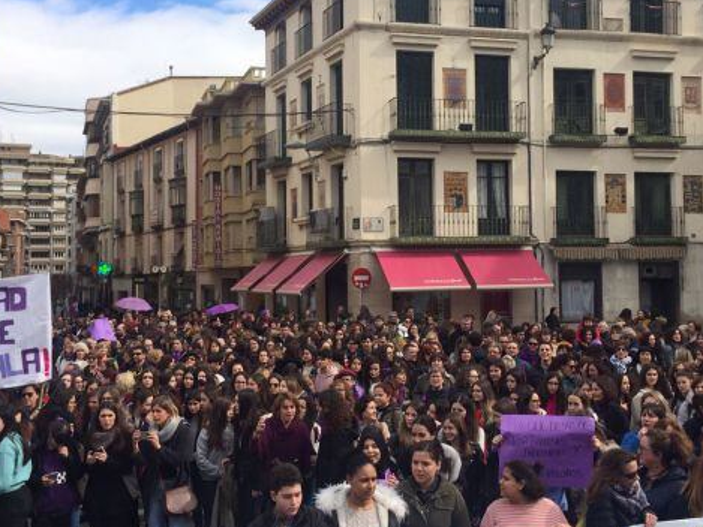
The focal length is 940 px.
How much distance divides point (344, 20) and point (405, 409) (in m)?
22.9

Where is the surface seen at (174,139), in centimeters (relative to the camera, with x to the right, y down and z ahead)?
(-982, -688, 5200)

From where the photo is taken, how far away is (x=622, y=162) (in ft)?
100

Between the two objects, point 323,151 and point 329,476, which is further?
point 323,151

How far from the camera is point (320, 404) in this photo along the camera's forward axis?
360 inches

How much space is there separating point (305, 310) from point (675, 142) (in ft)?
45.2

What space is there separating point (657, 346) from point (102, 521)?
964cm

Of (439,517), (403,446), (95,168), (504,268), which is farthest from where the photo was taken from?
(95,168)

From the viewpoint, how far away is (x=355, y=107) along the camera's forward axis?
28915 mm

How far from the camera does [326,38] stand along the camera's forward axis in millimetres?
31318

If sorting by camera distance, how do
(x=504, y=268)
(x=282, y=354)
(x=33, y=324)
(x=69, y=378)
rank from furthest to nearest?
1. (x=504, y=268)
2. (x=282, y=354)
3. (x=69, y=378)
4. (x=33, y=324)

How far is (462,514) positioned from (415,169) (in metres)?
23.3

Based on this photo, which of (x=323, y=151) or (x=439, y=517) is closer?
(x=439, y=517)

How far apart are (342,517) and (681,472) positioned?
8.09 feet

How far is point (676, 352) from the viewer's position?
13235 millimetres

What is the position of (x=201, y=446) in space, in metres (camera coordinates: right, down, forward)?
(-1.45, 1.78, 9.18)

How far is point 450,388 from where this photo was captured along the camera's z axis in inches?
417

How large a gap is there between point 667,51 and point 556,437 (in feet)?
87.9

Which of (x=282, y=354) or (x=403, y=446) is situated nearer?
(x=403, y=446)

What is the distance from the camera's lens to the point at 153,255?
2219 inches

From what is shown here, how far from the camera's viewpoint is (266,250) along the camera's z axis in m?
36.9

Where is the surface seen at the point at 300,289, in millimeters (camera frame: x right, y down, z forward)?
(-1601, 819, 29627)

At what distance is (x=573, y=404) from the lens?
8796 millimetres
